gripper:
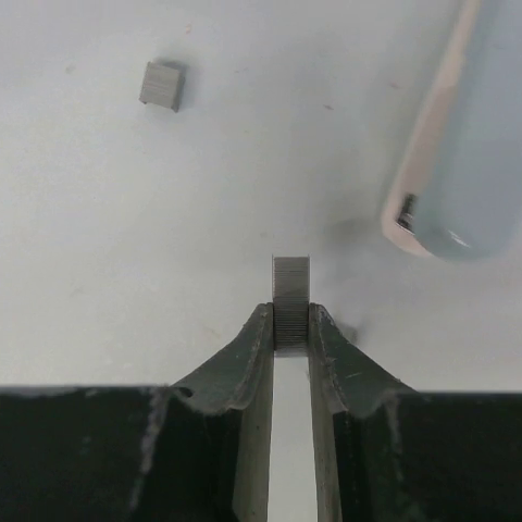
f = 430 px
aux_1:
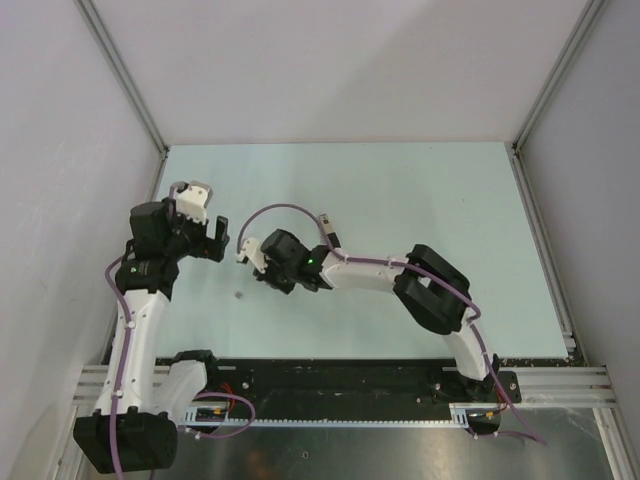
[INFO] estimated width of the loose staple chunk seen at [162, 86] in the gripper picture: 1.4 centimetres.
